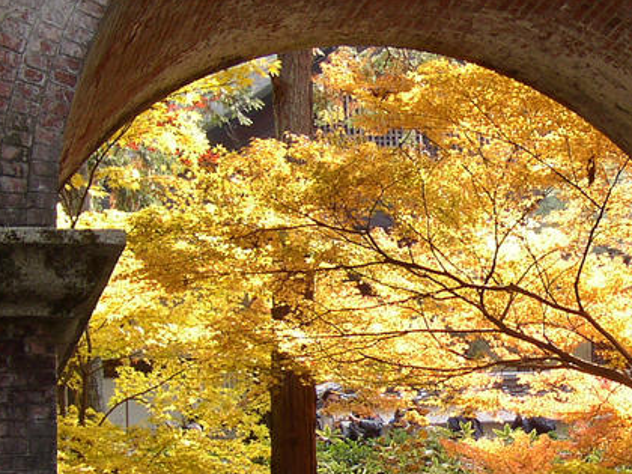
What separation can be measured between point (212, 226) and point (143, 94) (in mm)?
1156

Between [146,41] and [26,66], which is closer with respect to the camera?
[26,66]

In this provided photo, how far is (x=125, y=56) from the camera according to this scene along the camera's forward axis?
895cm

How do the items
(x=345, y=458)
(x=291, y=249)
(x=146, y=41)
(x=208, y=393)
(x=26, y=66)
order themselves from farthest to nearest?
1. (x=345, y=458)
2. (x=208, y=393)
3. (x=291, y=249)
4. (x=146, y=41)
5. (x=26, y=66)

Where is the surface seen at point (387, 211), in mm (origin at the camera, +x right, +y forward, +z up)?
(508, 11336, 182)

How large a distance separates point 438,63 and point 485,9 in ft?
5.12

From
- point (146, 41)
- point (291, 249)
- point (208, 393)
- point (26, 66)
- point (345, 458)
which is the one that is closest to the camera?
point (26, 66)

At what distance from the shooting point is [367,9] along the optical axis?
34.1 feet

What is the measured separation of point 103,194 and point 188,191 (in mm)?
6234

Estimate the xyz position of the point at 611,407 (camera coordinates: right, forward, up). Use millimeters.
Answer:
(2254, 11993, -1298)

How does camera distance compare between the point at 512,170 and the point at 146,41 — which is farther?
the point at 512,170

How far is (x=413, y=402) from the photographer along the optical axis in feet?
45.5

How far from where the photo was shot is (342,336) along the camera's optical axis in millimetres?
11087

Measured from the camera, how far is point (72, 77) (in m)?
7.30

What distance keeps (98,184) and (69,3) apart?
9.39 metres

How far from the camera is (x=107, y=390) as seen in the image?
24715 millimetres

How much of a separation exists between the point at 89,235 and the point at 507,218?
194 inches

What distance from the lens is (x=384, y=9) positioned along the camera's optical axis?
10.4 metres

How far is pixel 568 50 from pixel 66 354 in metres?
4.53

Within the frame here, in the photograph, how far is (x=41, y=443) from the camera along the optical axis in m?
6.83

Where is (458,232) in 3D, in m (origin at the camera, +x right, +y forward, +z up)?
(0.99, 11.13, 0.03)

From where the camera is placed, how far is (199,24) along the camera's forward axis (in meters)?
9.71

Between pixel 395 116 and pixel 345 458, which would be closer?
pixel 395 116
